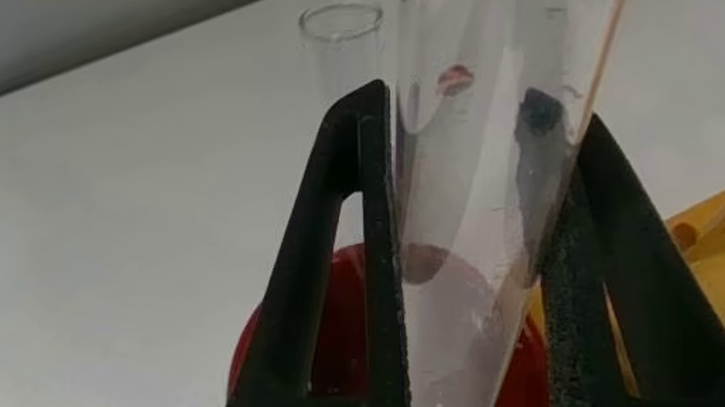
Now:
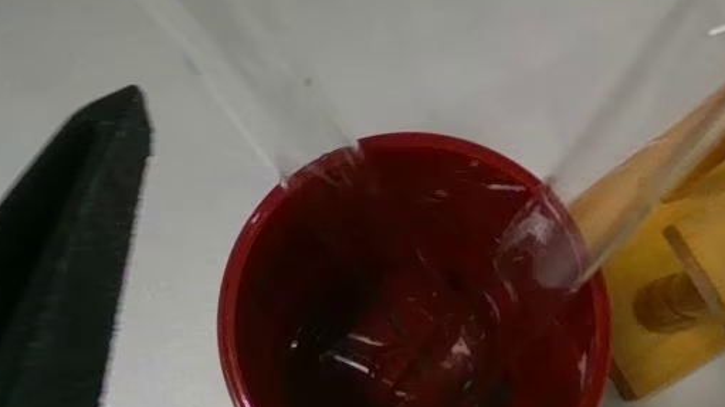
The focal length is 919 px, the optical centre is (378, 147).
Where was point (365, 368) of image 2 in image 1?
out of view
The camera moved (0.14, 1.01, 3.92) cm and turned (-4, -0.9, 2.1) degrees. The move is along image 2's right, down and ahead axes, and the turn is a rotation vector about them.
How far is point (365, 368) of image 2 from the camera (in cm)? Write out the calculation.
In image 1: out of view, so can't triangulate
Estimated depth ≈ 26.9 cm
